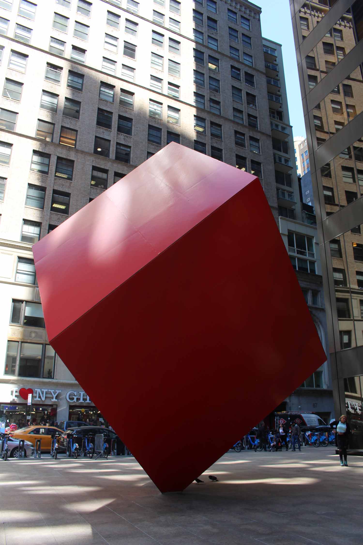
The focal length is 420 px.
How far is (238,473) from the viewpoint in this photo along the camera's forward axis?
11703 mm

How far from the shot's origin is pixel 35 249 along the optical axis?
7570 mm

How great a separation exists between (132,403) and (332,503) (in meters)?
3.92

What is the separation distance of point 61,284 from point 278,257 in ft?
11.2

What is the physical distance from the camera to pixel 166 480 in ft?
25.2

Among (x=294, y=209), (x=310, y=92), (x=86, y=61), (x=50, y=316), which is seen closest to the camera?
(x=50, y=316)

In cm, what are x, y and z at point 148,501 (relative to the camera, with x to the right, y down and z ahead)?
(-58, 398, 727)

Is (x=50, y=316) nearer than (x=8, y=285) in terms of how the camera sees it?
Yes

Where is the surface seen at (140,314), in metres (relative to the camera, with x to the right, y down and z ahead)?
(-0.58, 0.60, 5.96)

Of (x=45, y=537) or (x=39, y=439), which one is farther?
(x=39, y=439)

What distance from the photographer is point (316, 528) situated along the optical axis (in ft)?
17.9

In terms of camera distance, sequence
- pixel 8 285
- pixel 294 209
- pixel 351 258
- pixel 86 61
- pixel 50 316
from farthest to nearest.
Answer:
pixel 294 209 > pixel 86 61 > pixel 8 285 > pixel 351 258 > pixel 50 316

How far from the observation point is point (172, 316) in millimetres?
6137

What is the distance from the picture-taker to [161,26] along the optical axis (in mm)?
46438

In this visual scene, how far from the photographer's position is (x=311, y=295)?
45.3 m

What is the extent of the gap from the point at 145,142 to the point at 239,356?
120 feet

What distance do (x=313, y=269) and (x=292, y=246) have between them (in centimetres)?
364

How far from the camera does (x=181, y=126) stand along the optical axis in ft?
143

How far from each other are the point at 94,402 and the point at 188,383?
1.45 metres

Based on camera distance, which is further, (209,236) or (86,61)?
(86,61)

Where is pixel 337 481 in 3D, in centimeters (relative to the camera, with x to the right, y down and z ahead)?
(370, 495, 991)

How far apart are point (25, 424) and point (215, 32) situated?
158 ft

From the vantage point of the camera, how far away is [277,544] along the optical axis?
4688 mm
